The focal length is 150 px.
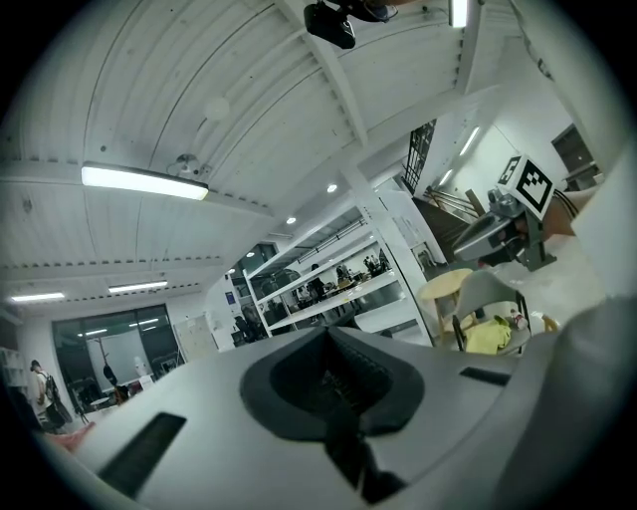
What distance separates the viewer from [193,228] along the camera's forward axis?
6.611ft

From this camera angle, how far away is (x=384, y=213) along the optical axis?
1.829 metres

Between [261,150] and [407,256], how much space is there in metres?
2.191

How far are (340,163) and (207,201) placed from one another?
1903 mm

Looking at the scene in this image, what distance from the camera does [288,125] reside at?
52.86 inches

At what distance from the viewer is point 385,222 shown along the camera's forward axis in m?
1.826

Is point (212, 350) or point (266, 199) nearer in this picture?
point (266, 199)

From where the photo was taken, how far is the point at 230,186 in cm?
175.4

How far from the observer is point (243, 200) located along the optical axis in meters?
2.105

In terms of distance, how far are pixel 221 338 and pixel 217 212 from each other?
387.8cm

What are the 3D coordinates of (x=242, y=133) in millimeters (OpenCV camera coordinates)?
(-807, -1234, 1195)

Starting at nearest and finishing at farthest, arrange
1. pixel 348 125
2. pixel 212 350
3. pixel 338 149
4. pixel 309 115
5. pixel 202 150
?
pixel 202 150 → pixel 309 115 → pixel 348 125 → pixel 338 149 → pixel 212 350

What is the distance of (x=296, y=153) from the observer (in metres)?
1.797

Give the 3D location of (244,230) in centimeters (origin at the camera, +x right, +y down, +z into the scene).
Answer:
(-157.3, -48.0, 287.1)

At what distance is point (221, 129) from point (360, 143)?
1.832m

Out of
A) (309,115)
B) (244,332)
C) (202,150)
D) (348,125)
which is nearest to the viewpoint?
(202,150)

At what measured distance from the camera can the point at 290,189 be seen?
2.443 meters

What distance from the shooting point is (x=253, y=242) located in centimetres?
304.0

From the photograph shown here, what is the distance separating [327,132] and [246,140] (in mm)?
1034

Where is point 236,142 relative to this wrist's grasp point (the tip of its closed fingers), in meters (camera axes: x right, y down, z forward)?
(-0.905, -1.232, 1.144)

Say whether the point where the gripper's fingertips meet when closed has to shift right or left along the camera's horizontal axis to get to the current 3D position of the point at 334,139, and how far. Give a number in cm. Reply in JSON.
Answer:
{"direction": "right", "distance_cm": 18.7}

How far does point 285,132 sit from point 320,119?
0.460 m

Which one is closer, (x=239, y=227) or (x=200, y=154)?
(x=200, y=154)

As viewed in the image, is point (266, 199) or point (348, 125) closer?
point (348, 125)

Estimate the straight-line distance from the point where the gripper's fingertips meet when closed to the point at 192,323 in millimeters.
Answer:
5059

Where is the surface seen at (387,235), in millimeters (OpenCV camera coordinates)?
(853, -236, 1824)

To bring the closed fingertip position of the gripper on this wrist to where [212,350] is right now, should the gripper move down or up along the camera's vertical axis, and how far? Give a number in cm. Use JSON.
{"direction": "down", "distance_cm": 263.3}
